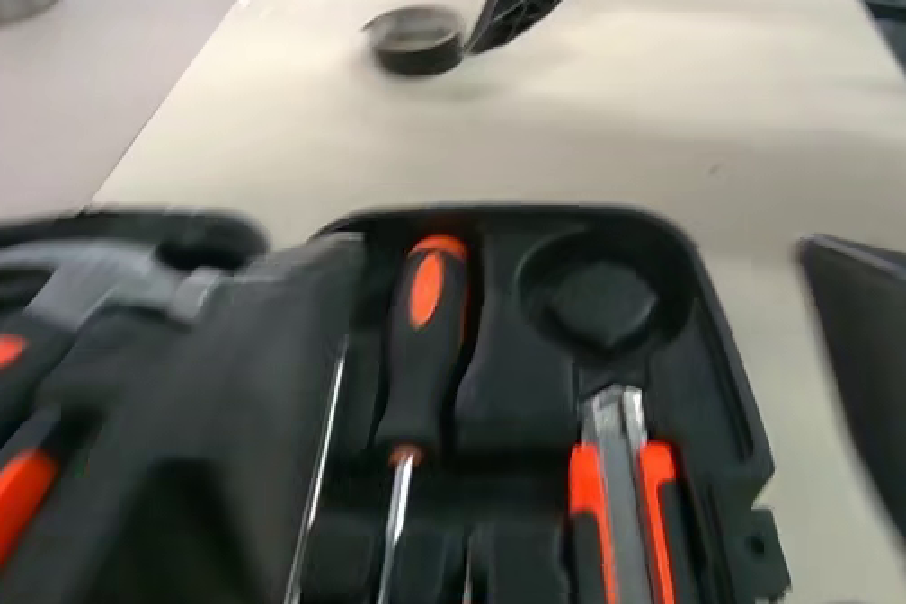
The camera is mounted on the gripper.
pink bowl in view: NO
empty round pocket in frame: YES
